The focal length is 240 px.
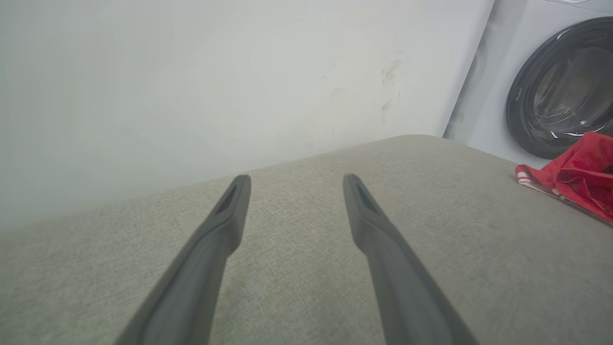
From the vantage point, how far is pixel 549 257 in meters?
0.206

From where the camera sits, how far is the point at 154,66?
323mm

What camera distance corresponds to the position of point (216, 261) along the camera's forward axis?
70 mm

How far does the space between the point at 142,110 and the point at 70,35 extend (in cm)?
11.2

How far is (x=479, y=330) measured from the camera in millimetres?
139

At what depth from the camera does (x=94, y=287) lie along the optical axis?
0.464 ft

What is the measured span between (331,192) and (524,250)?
0.190 metres

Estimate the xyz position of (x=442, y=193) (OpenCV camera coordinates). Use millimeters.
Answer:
(170, 36, 289)

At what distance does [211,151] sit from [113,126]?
0.146 meters

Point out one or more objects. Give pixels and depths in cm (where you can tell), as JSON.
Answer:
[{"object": "wall", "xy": [191, 72], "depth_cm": 35.5}, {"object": "washing machine", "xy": [565, 86]}]

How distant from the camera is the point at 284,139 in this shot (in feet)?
1.698

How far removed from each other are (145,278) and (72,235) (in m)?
0.093

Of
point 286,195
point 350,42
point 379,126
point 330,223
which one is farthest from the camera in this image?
point 379,126

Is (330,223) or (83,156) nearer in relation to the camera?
(330,223)

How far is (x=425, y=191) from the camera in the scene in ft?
0.949

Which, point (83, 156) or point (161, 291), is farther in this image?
point (83, 156)

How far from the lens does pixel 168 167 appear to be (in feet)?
1.279

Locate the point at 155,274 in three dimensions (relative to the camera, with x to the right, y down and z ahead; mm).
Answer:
(-100, 74, 154)
